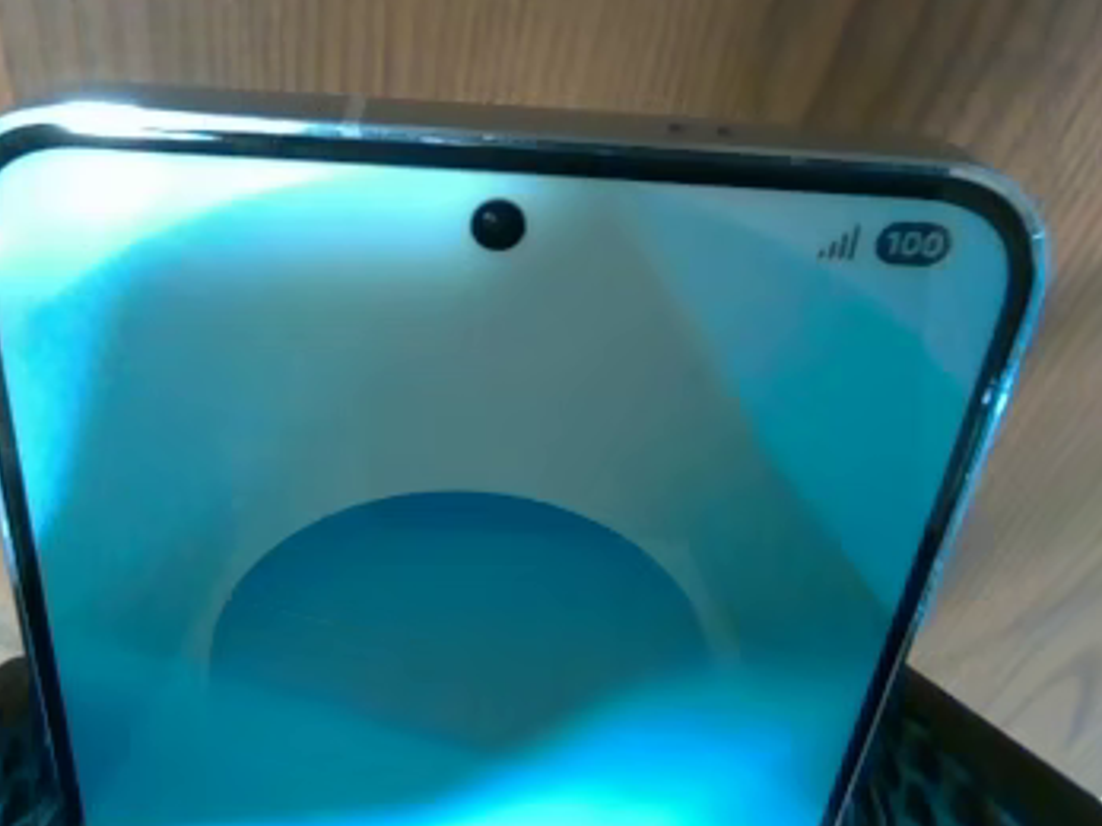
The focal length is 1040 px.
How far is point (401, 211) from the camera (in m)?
0.066
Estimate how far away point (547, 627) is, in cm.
8.2
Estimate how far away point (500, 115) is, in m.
0.068
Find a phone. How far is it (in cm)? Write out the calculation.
Position in the image: (493, 395)
Edges: (1, 511), (960, 511)
Apparent size = 960 - 1 = 959 px
Actual size ≈ 7.1 cm
Depth = focal length × actual size / apparent size = 1040 × 7.1 / 959 = 7.7 cm
